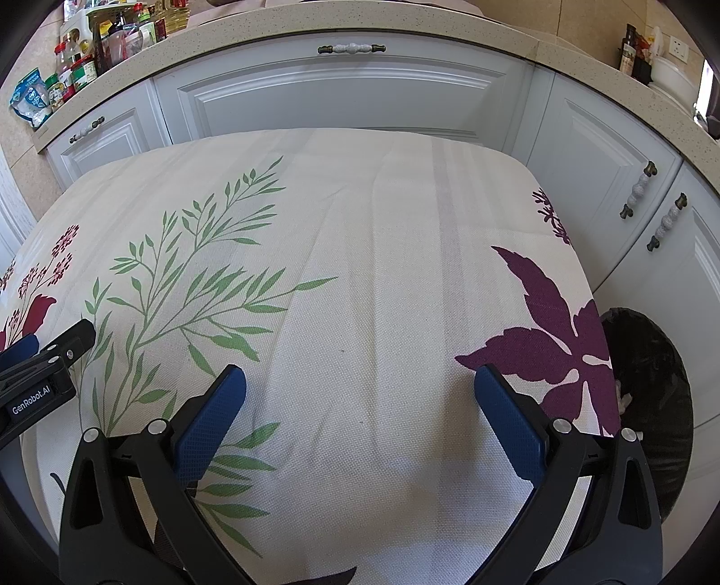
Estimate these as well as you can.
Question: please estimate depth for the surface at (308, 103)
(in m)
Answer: 0.437 metres

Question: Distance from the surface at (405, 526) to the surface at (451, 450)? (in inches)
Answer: 1.4 inches

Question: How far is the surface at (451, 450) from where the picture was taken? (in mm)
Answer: 92 millimetres

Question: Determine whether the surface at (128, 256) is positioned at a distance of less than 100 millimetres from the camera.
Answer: no

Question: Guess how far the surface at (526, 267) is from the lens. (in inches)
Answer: 5.8 inches

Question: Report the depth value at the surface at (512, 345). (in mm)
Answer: 117 millimetres

